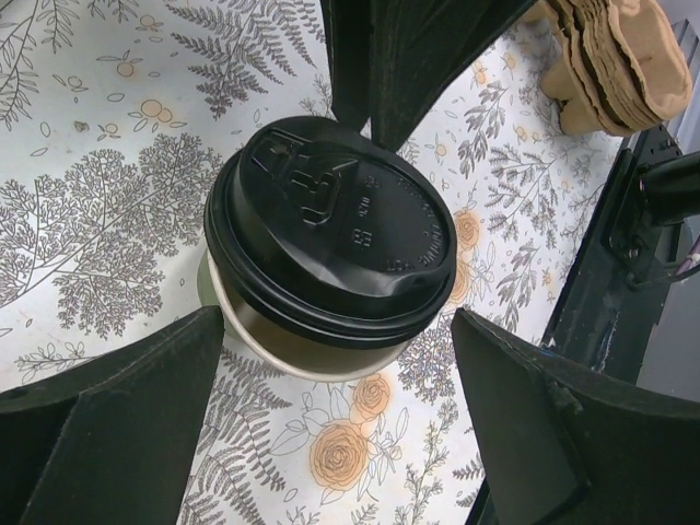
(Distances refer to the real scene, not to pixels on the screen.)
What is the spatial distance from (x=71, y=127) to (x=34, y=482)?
208 millimetres

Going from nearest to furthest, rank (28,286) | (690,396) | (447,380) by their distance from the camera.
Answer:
(28,286)
(447,380)
(690,396)

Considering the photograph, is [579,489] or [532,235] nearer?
[579,489]

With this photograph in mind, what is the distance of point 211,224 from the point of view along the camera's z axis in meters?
0.13

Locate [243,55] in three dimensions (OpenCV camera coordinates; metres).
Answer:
(-0.061, -0.132, 0.266)

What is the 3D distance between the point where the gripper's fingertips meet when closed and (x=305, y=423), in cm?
12.9

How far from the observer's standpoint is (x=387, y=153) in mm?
162

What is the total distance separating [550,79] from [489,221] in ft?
0.52

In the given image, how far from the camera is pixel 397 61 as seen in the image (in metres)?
0.13

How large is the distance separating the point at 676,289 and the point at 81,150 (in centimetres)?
57.1

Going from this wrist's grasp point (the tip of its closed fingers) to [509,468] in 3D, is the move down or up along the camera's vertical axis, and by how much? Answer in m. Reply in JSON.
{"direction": "down", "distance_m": 0.030}

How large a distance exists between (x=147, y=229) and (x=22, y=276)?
5.9 cm

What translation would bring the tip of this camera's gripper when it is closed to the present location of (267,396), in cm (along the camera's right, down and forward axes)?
(-4.1, 5.6, 9.5)

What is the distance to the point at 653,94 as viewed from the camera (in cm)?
36.0

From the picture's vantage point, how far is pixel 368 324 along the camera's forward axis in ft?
0.41

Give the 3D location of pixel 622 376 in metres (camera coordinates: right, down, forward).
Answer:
(0.266, 0.104, 0.401)

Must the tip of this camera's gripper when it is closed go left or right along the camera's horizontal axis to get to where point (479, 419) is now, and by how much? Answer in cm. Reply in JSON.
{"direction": "right", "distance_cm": 4.1}

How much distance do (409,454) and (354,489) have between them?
0.145 feet

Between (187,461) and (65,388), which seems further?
(187,461)

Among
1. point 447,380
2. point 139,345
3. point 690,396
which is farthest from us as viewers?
point 690,396

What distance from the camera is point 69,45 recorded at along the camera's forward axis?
221mm

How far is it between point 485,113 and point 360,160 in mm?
254

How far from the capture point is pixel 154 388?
9.7 centimetres

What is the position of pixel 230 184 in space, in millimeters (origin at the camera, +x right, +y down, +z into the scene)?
(-34, -25, 132)

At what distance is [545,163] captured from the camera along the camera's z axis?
391 mm

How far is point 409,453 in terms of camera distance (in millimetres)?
283

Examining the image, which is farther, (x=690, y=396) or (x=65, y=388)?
(x=690, y=396)
